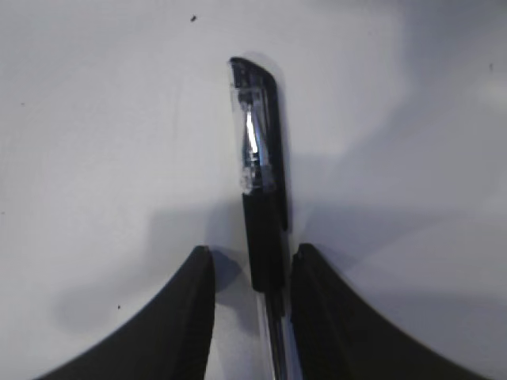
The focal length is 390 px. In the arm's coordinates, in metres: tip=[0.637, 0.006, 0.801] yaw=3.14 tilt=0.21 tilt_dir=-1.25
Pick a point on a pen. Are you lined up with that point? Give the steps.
Pen: at (252, 86)
Where the gripper would land: (251, 256)
Gap right in the image ≈ 0.000 m
Gap up in the image ≈ 0.052 m
Image right, in the arm's axes = (cos(yaw), sin(yaw)) = (cos(3.14), sin(3.14)) = (-1.000, 0.002)
Image up, in the arm's axes = (-sin(yaw), cos(yaw)) = (-0.002, -1.000)
Move = gap right × image right + gap up × image up = 0.000 × (-1.000, 0.002) + 0.052 × (-0.002, -1.000) = (0.000, -0.052) m
Goal = tip + move = (0.637, 0.006) + (0.000, -0.052) = (0.637, -0.046) m
Length of the move = √(0.000² + (-0.052)²) = 0.052 m
Lined up (within 0.02 m)? 0.052 ≥ 0.02, so no
